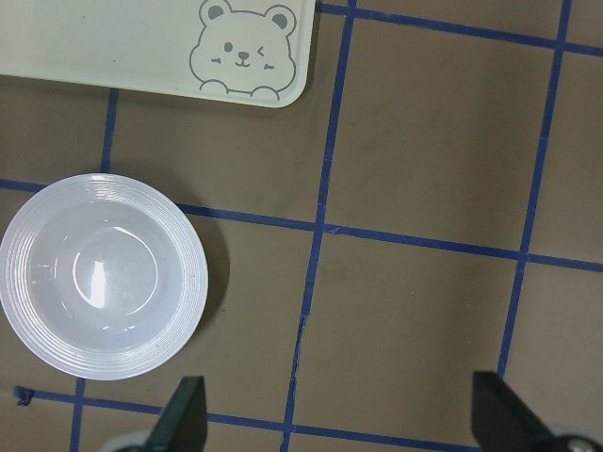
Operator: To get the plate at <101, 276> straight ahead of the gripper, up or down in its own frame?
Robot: Down
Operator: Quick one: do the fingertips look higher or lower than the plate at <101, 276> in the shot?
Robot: Lower
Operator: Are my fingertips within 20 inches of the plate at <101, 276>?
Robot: Yes
